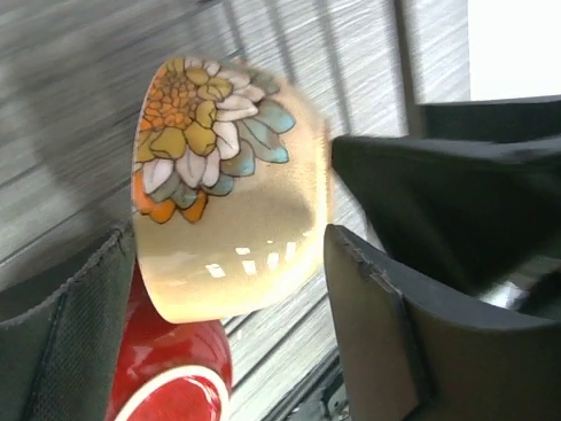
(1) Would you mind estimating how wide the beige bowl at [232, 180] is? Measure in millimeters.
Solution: The beige bowl at [232, 180]: about 70 mm.
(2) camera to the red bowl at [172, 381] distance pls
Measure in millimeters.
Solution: That's 185 mm.
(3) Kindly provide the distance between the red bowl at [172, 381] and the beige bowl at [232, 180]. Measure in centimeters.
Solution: ~9.5 cm
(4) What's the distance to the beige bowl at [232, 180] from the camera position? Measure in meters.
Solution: Maybe 0.149 m.
